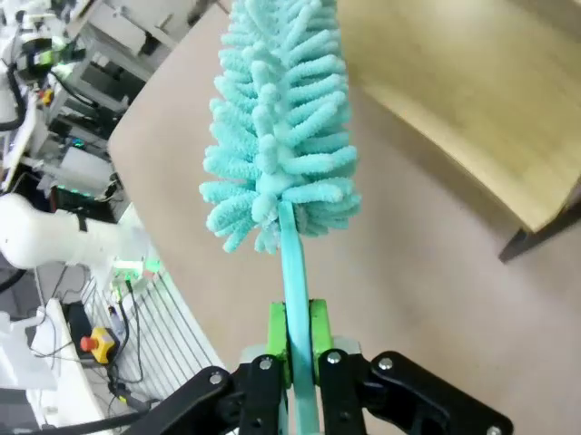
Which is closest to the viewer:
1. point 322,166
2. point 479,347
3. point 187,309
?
point 322,166

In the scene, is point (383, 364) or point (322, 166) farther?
point (322, 166)

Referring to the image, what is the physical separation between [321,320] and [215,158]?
0.088 meters

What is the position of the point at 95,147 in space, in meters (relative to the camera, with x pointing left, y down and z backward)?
(1.103, -0.469, -1.685)

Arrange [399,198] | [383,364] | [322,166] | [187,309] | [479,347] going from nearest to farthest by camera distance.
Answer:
[383,364], [322,166], [479,347], [399,198], [187,309]

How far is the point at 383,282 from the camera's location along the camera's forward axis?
0.387 metres

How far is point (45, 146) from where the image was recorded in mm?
1530

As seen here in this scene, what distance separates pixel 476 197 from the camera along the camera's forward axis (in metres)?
0.336

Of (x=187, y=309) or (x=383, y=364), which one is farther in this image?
(x=187, y=309)

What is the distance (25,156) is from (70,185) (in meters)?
0.348

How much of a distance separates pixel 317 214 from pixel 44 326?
1046mm

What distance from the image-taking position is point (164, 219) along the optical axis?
56.6 centimetres

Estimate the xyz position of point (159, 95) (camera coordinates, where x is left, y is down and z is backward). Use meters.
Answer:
(0.269, -0.284, -0.640)

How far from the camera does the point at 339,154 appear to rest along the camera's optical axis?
5.58 inches

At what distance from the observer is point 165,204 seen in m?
0.573

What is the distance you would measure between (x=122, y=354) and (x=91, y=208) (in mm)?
1262

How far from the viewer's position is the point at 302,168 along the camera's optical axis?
0.140 metres

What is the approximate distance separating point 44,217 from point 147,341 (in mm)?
365

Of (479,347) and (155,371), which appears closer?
(479,347)

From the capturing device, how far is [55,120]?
137.2 centimetres

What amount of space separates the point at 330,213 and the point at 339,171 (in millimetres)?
20

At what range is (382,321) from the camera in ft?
1.239

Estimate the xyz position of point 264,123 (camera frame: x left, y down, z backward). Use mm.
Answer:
(9, -45, -139)
